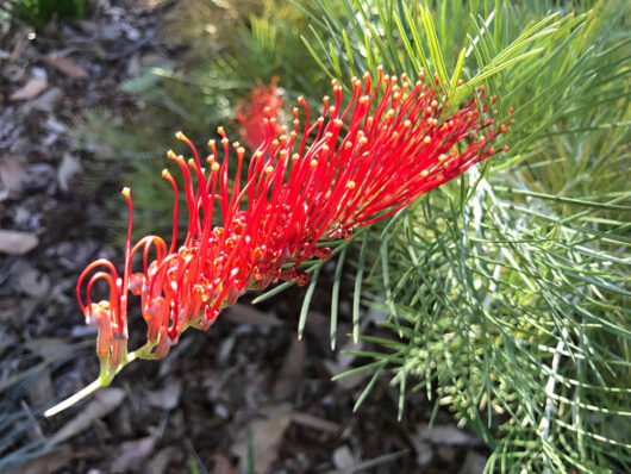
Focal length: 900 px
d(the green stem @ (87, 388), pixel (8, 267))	31 cm
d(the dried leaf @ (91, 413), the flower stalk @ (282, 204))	25 cm
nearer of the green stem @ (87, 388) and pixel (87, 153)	the green stem @ (87, 388)
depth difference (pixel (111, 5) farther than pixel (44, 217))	12 cm
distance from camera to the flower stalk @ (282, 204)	27 cm
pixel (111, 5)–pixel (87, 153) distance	15 cm
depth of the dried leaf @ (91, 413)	47 cm
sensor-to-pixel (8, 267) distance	53 cm
